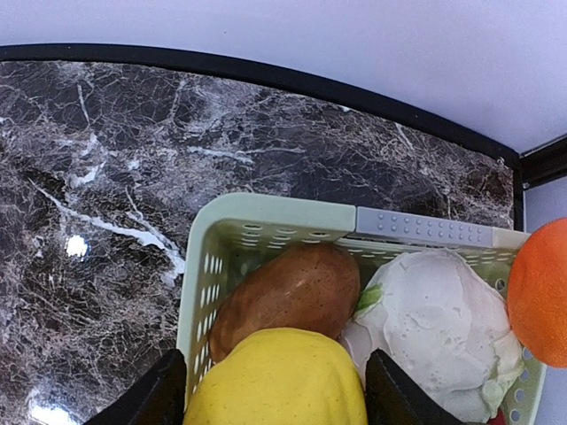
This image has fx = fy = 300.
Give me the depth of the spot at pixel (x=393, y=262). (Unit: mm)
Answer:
154 millimeters
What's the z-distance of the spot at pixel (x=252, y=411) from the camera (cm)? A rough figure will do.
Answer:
7 centimeters
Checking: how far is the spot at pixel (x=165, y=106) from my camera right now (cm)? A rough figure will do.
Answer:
21 centimeters
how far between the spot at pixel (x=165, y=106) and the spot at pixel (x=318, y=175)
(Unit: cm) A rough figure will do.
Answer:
13 centimeters
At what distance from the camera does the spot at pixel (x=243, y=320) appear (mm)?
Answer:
128 millimeters
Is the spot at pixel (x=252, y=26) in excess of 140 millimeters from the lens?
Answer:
yes
